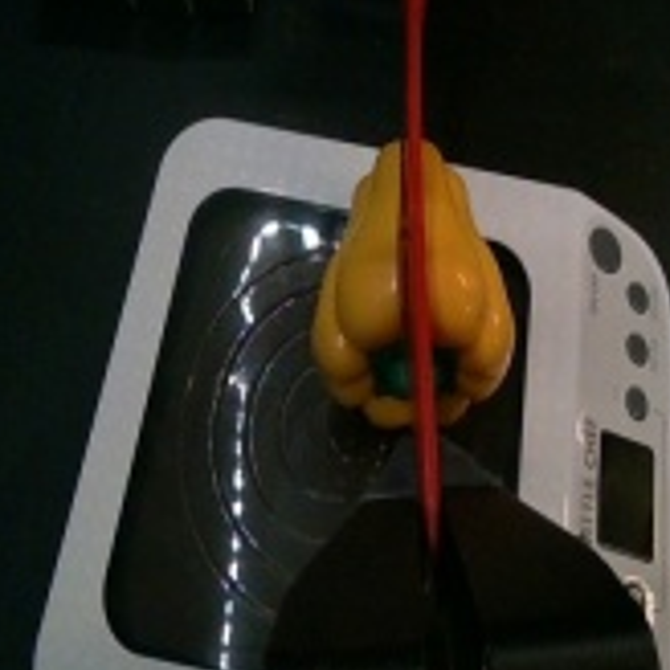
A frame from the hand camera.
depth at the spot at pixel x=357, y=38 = 11.5 in
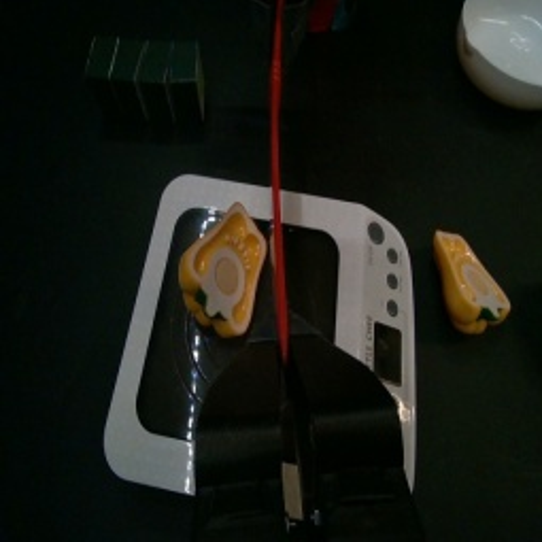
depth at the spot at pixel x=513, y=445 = 8.9 in
